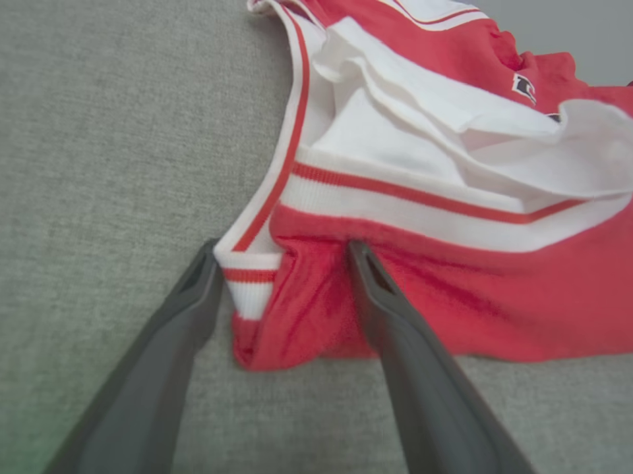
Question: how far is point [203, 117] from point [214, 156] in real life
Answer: 0.7 inches

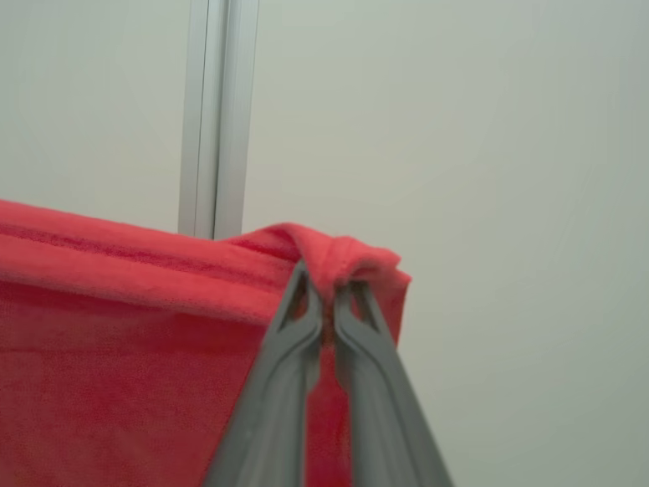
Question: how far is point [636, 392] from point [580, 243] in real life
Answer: 7.0 inches

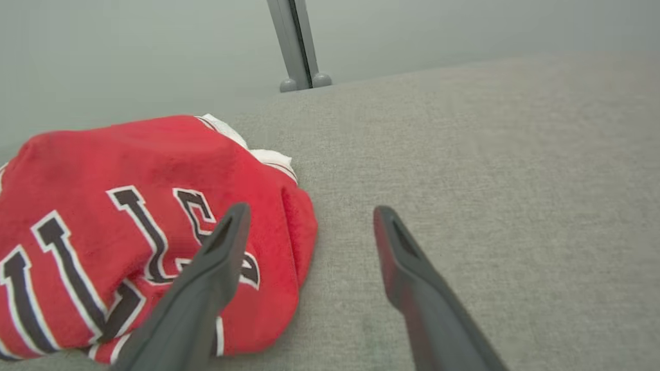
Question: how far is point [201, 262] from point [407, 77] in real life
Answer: 13.1 inches

